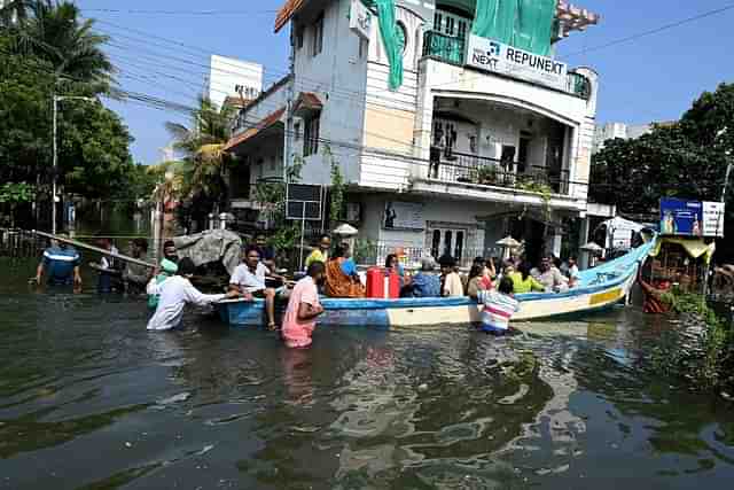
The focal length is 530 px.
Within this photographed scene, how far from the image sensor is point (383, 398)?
6.43m

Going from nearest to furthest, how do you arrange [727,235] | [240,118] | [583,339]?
[583,339], [727,235], [240,118]

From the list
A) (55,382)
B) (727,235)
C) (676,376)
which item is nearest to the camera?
(55,382)

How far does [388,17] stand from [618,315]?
11.1 metres

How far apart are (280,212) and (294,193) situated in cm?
531

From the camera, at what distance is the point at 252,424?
541cm

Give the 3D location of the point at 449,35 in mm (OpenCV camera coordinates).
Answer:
(2833, -7252, 18406)

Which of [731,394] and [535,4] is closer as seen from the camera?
[731,394]

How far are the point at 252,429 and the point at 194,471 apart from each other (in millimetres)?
927

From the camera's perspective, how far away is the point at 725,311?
1806cm

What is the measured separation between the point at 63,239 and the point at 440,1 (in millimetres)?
14185

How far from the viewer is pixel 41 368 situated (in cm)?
659

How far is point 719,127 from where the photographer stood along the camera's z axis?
2686cm

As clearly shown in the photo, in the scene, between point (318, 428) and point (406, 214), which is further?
point (406, 214)

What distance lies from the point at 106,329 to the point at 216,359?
2.46 metres

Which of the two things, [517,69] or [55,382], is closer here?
[55,382]

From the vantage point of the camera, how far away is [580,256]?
22.8 metres

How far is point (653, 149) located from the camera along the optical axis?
27312 millimetres

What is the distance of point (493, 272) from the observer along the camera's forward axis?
531 inches

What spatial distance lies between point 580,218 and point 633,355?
13.6m

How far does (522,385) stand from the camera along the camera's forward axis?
24.3 feet

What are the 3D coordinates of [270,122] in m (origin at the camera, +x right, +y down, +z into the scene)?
(-4.14, -5.24, 22.75)

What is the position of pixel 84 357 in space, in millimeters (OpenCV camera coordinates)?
(-3800, 1511, 7160)
